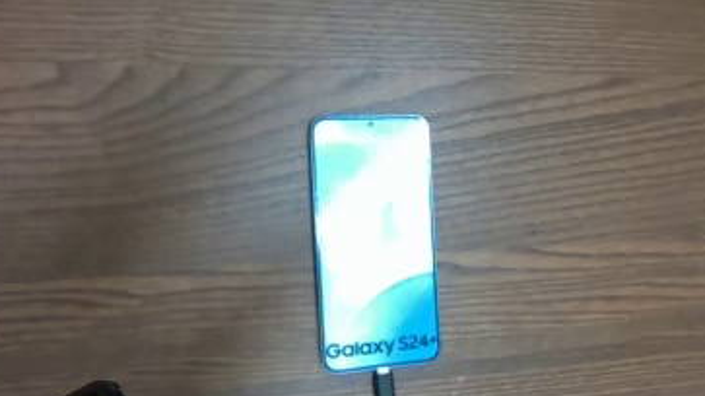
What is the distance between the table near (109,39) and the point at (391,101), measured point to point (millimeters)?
171 millimeters

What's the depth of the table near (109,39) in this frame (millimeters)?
390 millimeters

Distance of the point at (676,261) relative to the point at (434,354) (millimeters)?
200 millimeters

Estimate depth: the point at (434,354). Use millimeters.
402 millimeters

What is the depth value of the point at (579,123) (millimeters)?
434 millimeters

